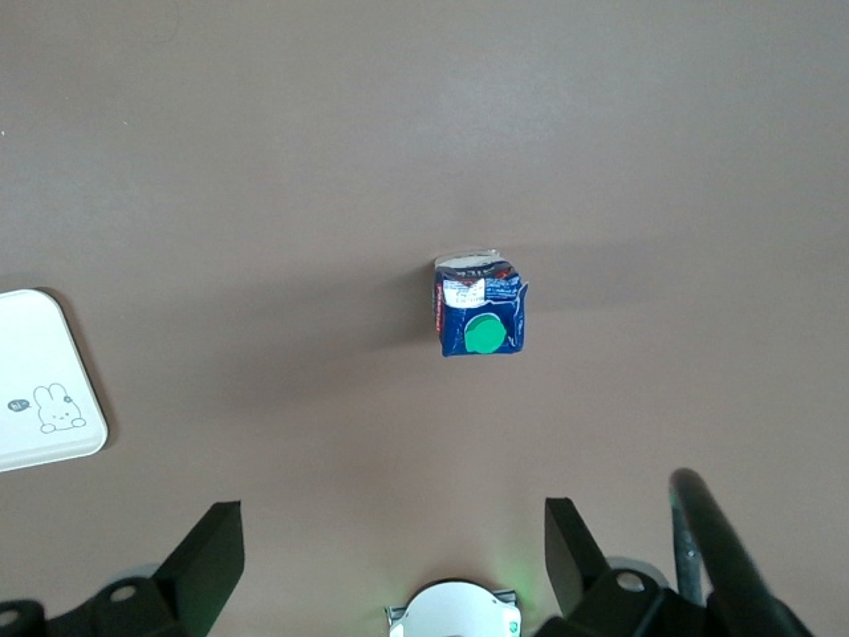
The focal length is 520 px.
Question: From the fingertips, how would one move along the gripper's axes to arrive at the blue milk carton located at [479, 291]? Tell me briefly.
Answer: About 54 millimetres right, 54 millimetres up and 253 millimetres forward.

